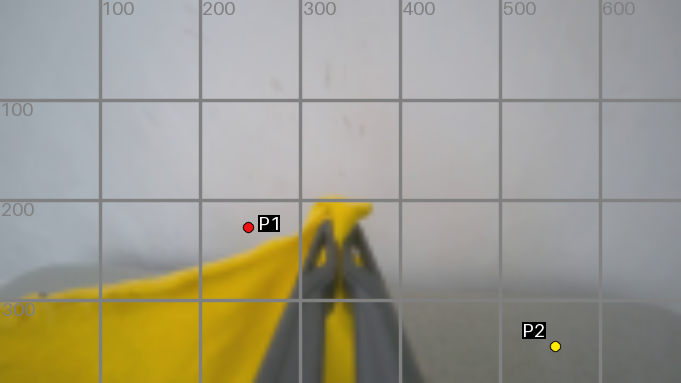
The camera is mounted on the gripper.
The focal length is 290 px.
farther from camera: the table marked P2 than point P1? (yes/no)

No.

